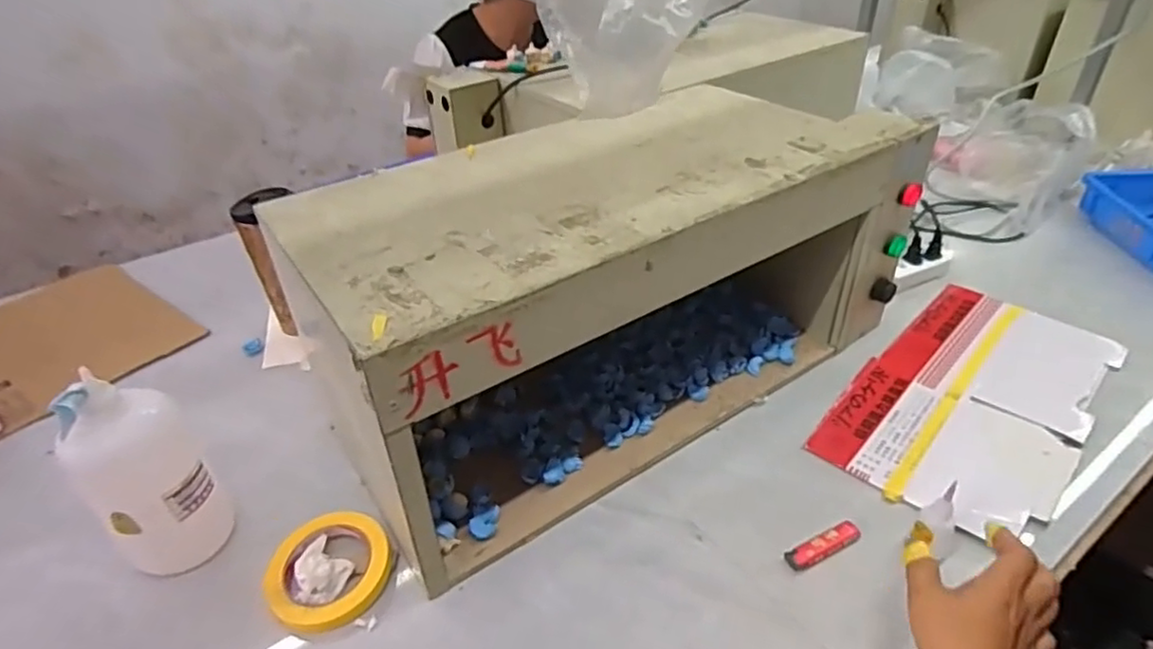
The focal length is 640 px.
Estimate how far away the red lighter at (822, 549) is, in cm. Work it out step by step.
Opposite edges: (788, 564), (857, 526)
Physical span ≈ 7.4 cm
Span in pixels = √((857 − 788)² + (564 − 526)²) = 79 px
Distance = focal length × physical span / span in pixels = 640 × 7.4 / 79 = 59.9 cm
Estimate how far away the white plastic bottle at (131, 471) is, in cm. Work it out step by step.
Opposite edges: (79, 367), (198, 566)
Physical span ≈ 20.9 cm
Span in pixels = √((198 − 79)² + (566 − 367)²) = 232 px
Distance = focal length × physical span / span in pixels = 640 × 20.9 / 232 = 57.7 cm
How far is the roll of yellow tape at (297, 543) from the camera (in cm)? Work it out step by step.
Opposite edges: (264, 572), (391, 572)
Physical span ≈ 11.7 cm
Span in pixels = 391 − 264 = 127 px
Distance = focal length × physical span / span in pixels = 640 × 11.7 / 127 = 59.0 cm
